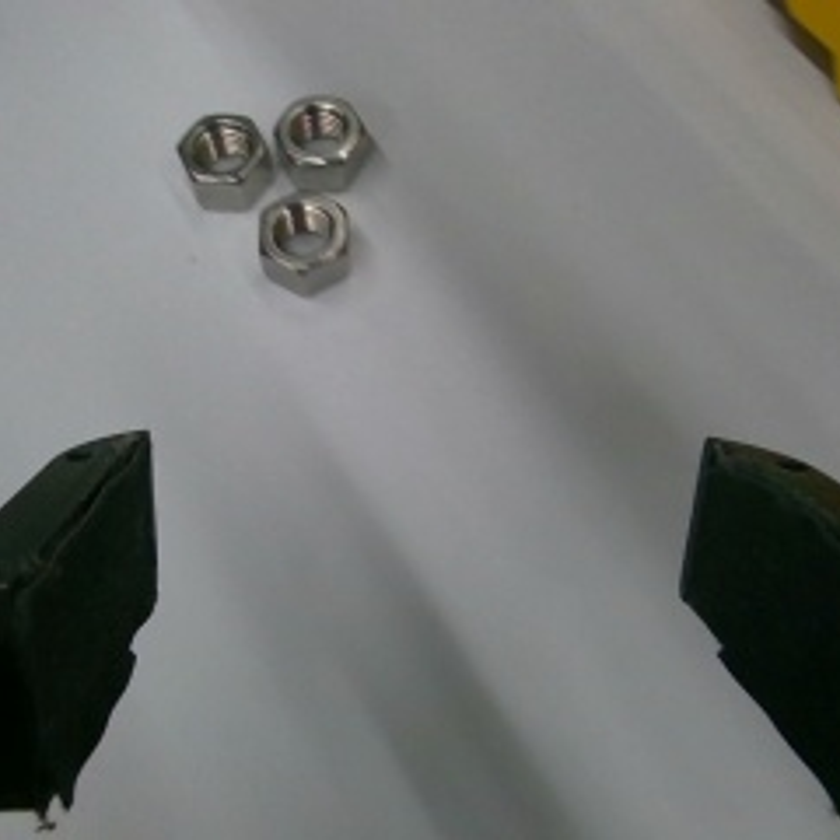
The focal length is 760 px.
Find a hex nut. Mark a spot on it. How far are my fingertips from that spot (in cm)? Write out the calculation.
Where the fingertips would meet: at (405, 464), depth ≈ 11.2 cm
Hex nut: at (302, 222), depth ≈ 19.1 cm
Forward = object depth − fingertip depth = 19.1 − 11.2 = 7.9 cm
Right of the fingertips ≈ -2.0 cm
Down from the fingertips ≈ -5.6 cm
Distance = √(forward² + right² + down²) = √(7.9² + (-2.0)² + (-5.6)²) = 9.9 cm
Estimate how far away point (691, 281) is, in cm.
18.2
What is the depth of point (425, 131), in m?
0.202
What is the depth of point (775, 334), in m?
0.177
